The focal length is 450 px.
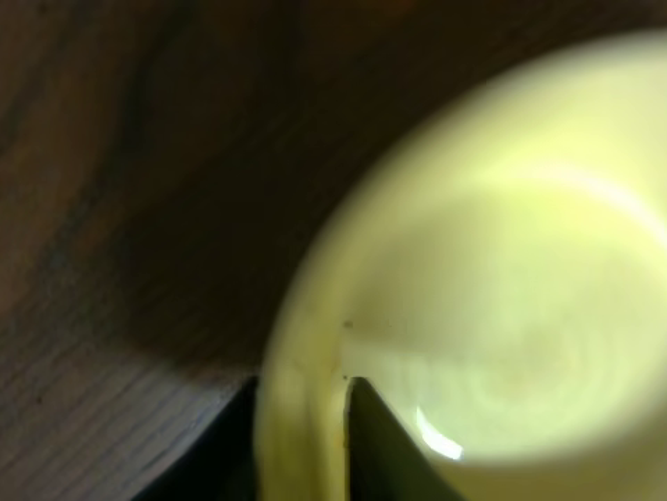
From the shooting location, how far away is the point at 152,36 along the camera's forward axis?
3.93 inches

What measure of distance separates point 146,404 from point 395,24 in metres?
0.109

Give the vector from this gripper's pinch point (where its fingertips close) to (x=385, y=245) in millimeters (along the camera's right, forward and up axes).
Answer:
(18, 5, 36)

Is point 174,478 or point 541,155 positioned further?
point 541,155

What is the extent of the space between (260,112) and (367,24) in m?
0.031

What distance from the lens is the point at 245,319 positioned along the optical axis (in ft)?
0.358

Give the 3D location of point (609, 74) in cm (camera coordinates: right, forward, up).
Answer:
(5.8, 9.9, 3.7)

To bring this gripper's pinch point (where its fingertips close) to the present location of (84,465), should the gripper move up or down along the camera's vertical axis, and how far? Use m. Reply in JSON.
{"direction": "down", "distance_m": 0.020}

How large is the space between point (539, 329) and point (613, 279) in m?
0.020

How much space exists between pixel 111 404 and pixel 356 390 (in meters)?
0.064

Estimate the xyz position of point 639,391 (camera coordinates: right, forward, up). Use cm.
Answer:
(7.0, 10.8, -3.3)

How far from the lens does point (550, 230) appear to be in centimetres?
10.1

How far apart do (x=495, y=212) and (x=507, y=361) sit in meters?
0.034

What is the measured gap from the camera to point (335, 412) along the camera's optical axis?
0.098 metres

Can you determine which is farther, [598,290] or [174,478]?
[598,290]

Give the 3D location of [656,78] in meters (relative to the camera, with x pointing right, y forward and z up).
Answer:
(0.068, 0.099, 0.036)

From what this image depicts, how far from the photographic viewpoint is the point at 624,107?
0.324 ft

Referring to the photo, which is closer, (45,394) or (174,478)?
(174,478)

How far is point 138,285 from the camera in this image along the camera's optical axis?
0.349 feet

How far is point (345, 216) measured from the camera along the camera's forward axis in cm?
10.5

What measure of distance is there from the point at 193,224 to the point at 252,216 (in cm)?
1.4

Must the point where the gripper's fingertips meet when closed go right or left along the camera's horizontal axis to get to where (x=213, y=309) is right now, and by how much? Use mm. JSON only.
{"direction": "left", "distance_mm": 23}

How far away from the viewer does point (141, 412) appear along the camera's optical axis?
0.361ft

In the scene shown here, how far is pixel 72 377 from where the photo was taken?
0.108 metres

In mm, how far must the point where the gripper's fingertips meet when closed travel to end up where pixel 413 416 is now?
26
